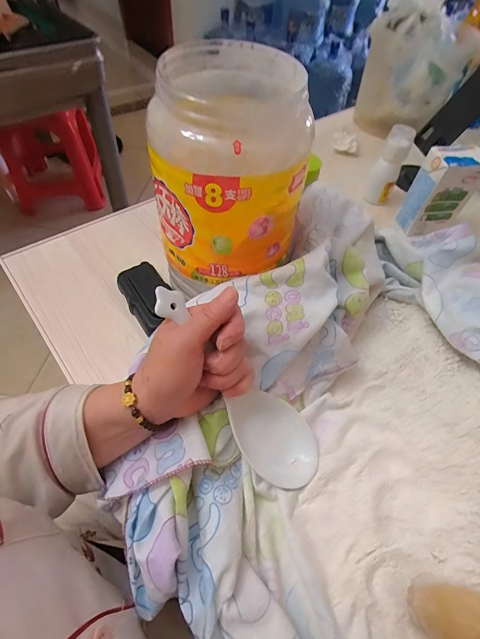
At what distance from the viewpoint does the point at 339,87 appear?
2153 millimetres

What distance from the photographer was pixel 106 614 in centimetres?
21.5

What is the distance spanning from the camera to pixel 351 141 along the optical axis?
23.52 inches

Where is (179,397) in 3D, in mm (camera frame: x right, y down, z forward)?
(-47, 61, 270)

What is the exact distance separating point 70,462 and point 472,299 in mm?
411

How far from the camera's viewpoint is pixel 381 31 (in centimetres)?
57.4

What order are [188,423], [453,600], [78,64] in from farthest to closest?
[78,64] → [188,423] → [453,600]

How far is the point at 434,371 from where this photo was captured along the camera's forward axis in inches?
14.06

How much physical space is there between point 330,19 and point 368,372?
8.713 ft

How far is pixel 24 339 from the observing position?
54.14 inches

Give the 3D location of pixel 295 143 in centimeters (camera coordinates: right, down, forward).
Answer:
(4.3, -13.8, 27.2)

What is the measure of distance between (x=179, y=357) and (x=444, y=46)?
2.259 feet

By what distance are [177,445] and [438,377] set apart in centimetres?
26.4

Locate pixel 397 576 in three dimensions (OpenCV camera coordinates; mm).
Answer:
(126, 206, 277)

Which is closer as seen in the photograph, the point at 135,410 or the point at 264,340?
the point at 135,410

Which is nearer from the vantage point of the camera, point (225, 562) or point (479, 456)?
point (225, 562)

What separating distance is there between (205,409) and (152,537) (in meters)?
0.102

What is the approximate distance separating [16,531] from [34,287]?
0.995ft

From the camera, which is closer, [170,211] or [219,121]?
[219,121]

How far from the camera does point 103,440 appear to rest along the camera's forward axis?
0.277 meters

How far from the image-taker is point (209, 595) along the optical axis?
23.7cm

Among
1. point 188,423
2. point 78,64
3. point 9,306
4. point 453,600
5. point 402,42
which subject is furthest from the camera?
point 9,306

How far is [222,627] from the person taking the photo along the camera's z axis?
23.5 cm
